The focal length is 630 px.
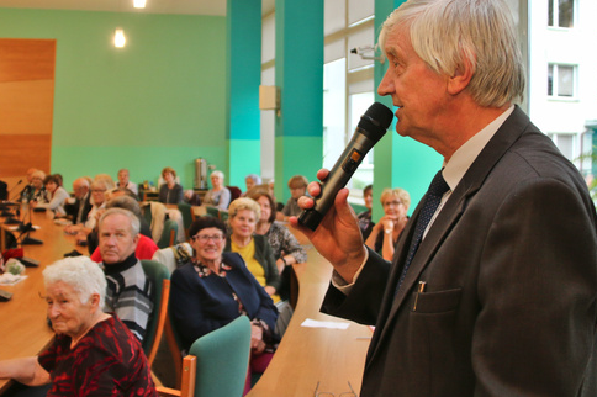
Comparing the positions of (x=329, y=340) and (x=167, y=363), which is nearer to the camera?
(x=329, y=340)

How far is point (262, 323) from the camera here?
3.63m

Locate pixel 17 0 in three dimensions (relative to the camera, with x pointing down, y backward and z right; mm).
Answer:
(-3899, -12180, -5528)

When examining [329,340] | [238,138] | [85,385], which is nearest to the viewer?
[85,385]

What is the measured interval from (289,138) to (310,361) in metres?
5.75

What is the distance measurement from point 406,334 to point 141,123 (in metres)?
13.2

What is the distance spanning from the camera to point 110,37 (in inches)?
523

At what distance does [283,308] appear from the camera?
417cm

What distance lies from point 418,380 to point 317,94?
7.52 m

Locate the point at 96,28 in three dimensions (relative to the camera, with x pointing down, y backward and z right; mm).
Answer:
(-3600, -13208, -4282)

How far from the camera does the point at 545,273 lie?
84 cm

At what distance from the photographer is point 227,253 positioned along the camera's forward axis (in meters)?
3.86

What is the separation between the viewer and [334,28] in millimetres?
9925

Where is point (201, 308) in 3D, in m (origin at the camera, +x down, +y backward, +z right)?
(0.60, -3.49, -0.53)

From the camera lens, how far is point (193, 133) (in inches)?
545

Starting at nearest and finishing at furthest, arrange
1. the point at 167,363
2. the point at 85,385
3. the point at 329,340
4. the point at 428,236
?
1. the point at 428,236
2. the point at 85,385
3. the point at 329,340
4. the point at 167,363

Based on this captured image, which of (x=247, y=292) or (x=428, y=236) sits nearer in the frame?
(x=428, y=236)

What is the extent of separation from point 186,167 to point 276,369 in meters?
11.6

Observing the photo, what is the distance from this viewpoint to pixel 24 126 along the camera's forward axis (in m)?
13.0

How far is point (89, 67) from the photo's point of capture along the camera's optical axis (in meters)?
13.2

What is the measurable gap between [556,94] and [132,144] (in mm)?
10009

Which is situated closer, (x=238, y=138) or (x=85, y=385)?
(x=85, y=385)

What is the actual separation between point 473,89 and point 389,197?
13.8 ft
